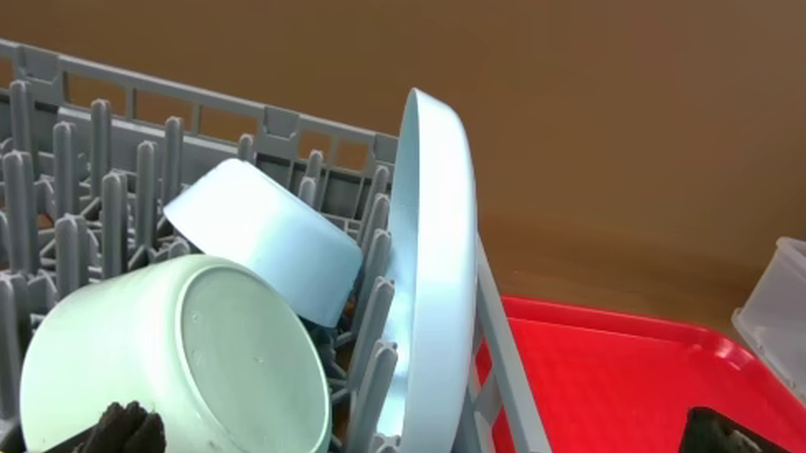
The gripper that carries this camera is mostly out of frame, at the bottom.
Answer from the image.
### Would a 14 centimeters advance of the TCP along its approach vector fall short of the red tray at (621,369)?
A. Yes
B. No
A

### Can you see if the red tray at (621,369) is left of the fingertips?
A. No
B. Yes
A

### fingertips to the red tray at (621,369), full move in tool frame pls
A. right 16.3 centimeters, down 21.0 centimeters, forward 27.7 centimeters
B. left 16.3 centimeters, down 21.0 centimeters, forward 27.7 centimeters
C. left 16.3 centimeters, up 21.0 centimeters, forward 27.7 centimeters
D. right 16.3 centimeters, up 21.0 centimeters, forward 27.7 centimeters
A

